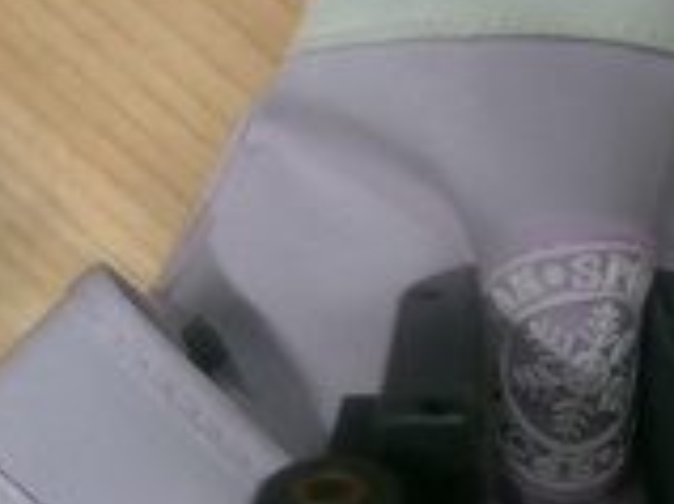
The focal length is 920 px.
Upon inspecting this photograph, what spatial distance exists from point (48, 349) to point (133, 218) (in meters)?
0.090

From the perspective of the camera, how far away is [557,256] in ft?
0.309

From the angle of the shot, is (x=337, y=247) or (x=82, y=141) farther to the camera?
(x=82, y=141)

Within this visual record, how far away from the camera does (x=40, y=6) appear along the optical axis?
0.188 metres

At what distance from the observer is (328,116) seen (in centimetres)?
10.6

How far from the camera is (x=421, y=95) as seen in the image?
0.100 m

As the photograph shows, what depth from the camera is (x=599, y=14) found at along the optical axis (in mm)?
97

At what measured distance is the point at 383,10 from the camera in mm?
103

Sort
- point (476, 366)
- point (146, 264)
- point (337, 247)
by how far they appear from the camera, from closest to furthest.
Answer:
point (476, 366)
point (337, 247)
point (146, 264)

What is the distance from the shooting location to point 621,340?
9.2cm

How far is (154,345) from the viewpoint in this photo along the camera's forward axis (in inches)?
3.42

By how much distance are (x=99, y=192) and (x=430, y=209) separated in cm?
9.3

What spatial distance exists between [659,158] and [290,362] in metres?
0.049

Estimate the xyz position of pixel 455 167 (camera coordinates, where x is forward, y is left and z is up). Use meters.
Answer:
(0.099, -0.013, 0.009)

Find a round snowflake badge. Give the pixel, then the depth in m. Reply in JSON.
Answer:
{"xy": [570, 374], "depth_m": 0.092}

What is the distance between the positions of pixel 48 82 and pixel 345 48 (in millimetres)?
98

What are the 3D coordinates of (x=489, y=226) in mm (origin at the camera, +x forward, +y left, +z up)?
(98, -16, 3)

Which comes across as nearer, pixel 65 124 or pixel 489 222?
pixel 489 222
